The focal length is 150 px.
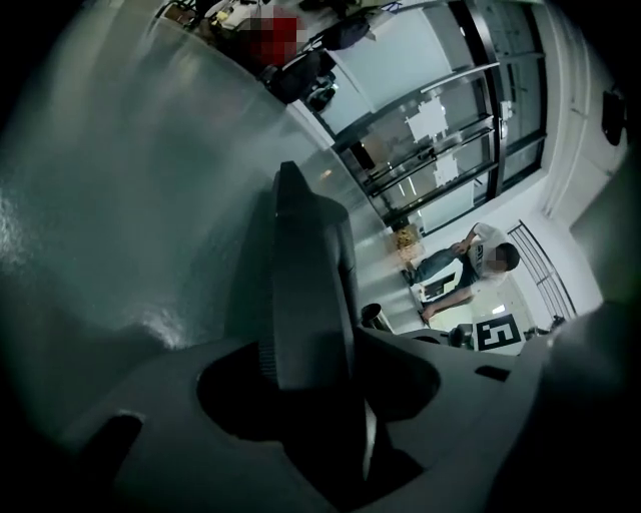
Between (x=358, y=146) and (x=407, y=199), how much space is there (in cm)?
128.7

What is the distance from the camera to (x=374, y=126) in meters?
1.449

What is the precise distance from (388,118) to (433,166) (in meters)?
1.067

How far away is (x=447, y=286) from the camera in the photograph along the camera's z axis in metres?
5.423

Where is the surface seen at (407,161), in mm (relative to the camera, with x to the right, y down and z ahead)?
(1242, -1272, 1788)

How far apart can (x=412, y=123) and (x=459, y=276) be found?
6.274 metres

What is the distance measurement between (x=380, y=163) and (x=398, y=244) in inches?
57.60

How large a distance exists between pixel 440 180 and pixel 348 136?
1.740 meters

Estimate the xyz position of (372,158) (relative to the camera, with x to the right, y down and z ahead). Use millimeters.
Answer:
(701, -1242, 1786)

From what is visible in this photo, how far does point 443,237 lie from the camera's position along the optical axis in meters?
2.675

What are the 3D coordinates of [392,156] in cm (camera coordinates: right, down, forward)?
(98.7, -129.0, 175.0)

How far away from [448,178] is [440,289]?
5.832 meters

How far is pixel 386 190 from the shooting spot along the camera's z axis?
216.9 cm

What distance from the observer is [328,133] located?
1.494 meters

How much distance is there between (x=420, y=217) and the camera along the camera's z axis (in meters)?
2.660

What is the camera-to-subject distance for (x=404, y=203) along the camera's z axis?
237.8 cm

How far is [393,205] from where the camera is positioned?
240.8 cm

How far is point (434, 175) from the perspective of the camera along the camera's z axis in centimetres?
192.0
